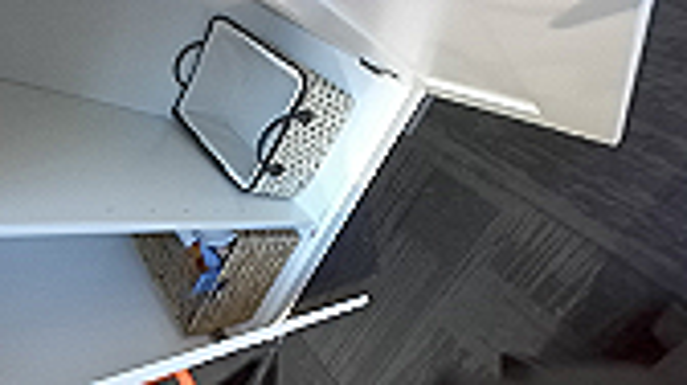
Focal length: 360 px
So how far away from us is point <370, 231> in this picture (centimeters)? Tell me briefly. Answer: 89.8 cm, roughly.
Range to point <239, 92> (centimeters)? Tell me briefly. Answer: 84.3 cm from the camera.
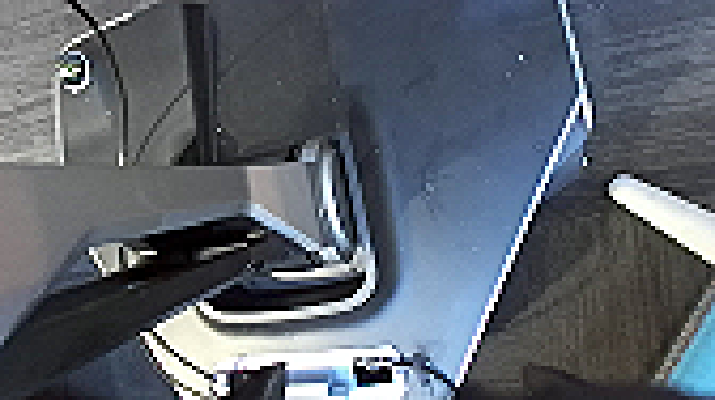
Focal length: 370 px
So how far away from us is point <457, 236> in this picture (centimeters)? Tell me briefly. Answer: 37.1 cm, roughly.
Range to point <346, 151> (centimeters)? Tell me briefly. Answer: 36.8 cm from the camera.
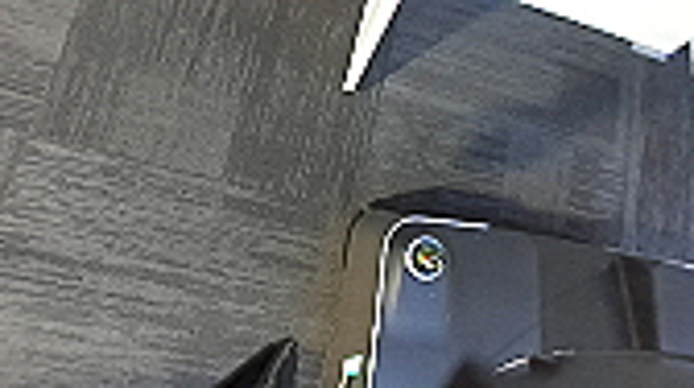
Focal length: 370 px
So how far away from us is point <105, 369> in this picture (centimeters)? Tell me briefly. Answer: 63.4 cm, roughly.
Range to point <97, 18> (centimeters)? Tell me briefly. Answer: 69.9 cm from the camera.
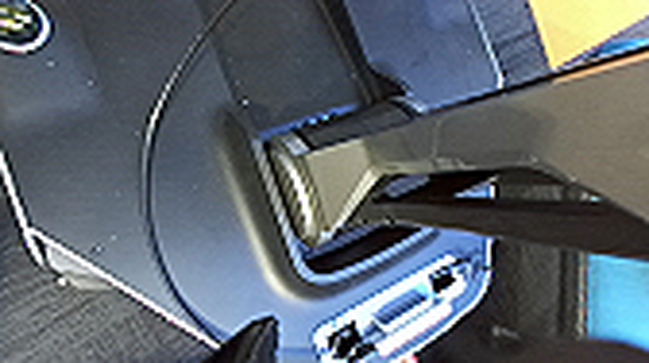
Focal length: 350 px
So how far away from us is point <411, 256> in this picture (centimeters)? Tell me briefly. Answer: 45.6 cm, roughly.
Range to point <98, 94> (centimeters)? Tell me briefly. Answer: 35.4 cm from the camera.
